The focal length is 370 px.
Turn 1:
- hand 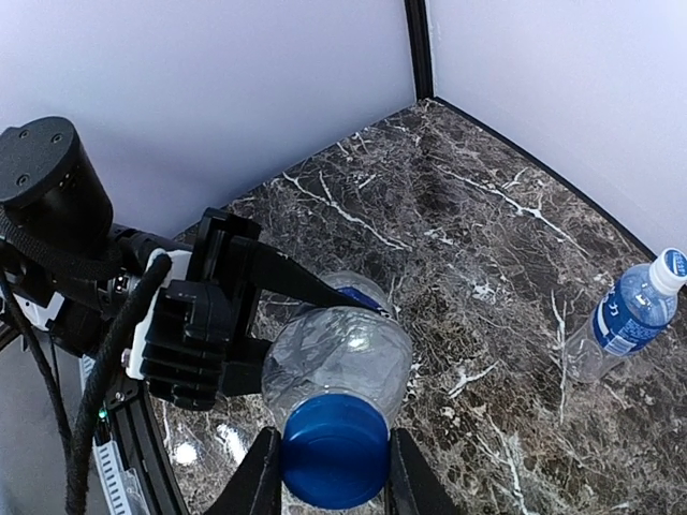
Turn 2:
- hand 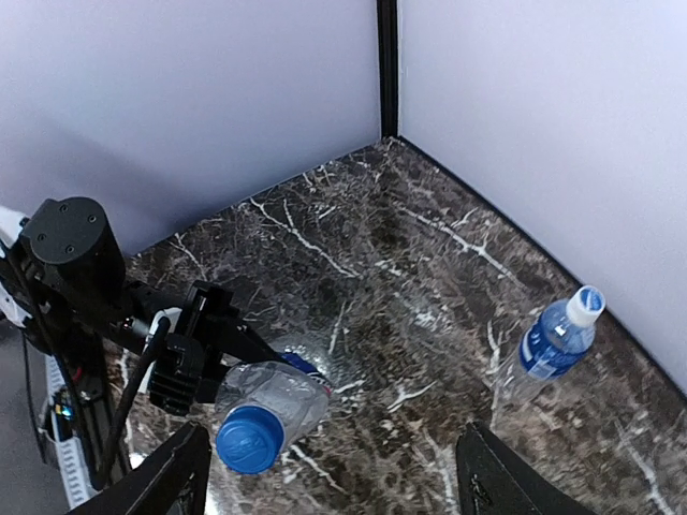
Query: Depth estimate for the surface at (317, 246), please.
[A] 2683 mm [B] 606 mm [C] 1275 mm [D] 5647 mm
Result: [B]
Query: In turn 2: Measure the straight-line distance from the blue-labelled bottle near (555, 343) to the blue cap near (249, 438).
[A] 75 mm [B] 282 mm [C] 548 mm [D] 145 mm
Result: [B]
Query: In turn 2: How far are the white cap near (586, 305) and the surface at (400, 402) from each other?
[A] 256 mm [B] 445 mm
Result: [A]
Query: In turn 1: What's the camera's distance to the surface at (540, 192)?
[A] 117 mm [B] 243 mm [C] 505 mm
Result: [C]
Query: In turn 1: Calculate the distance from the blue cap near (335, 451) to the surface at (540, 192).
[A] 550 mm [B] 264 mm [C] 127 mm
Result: [A]
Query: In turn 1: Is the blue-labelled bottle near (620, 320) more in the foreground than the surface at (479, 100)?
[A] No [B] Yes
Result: [B]
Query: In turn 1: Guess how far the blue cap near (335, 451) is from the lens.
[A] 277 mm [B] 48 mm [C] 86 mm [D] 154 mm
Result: [C]
